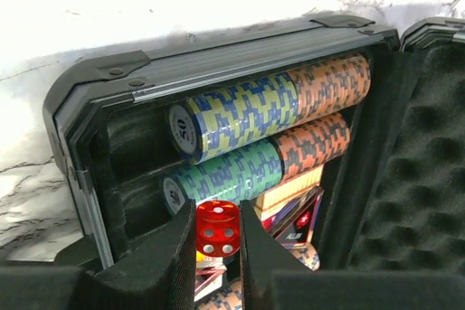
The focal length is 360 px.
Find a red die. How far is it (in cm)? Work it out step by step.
Position in the image: (217, 228)
Opposite edges: (217, 201), (217, 258)
Apparent span = 258 - 201 = 57 px
True span ≈ 2.3 cm
Distance = focal length · true span / apparent span = 360 · 2.3 / 57 = 14.5 cm
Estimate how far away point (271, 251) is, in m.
0.090
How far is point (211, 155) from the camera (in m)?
0.185
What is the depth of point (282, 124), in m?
0.206
